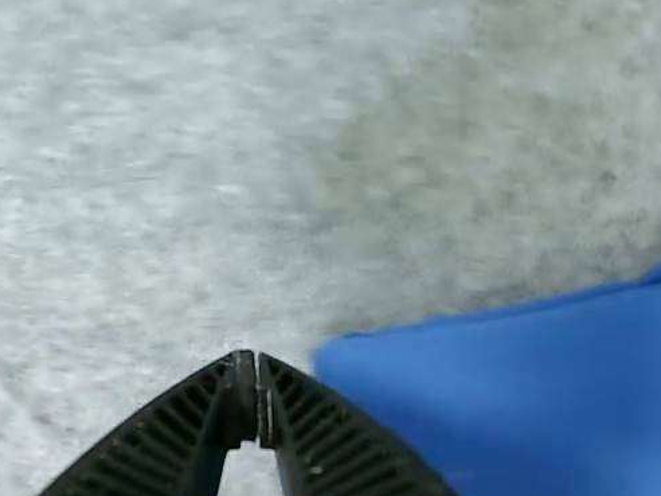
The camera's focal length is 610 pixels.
> The spot at pixel <206, 30> — depth?
[1] 158.6cm
[2] 72.5cm
[3] 33.2cm
[4] 15.2cm
4
> depth from camera for the spot at pixel <606, 3>
[1] 15.4cm
[2] 5.9cm
[3] 3.7cm
[4] 9.6cm
1
> How far apart are the spot at pixel <38, 191> and the spot at pixel <262, 88> in real space, point to point?
[1] 3.4cm
[2] 6.4cm
2
> Say the depth of the spot at pixel <130, 355>.
[1] 16.4cm
[2] 8.6cm
1
> i need the depth for the spot at pixel <262, 88>
[1] 15.3cm
[2] 23.3cm
1
> The spot at pixel <38, 191>: less than 8cm from camera?
[1] No
[2] Yes
1
> What depth would a depth sensor at the camera report for the spot at pixel <634, 446>?
[1] 15.9cm
[2] 9.5cm
1
